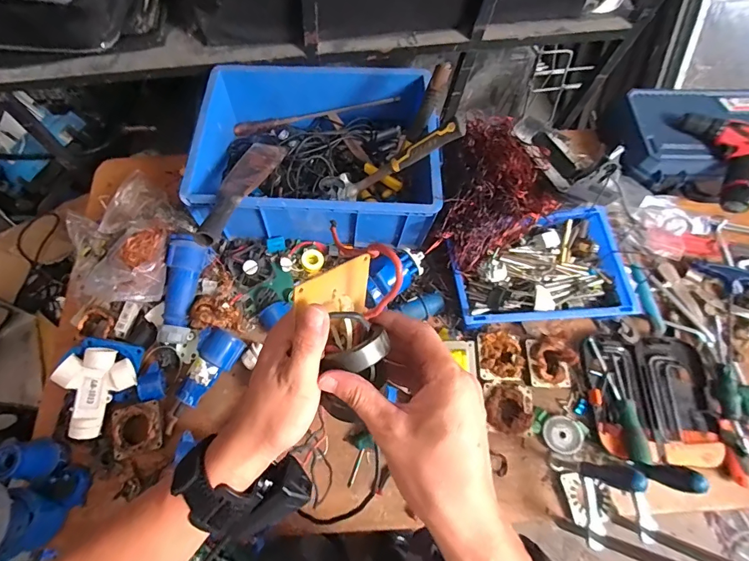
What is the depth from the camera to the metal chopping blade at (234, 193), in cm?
77.4
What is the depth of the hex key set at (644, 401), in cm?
72.2
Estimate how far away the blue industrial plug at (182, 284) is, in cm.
78.2
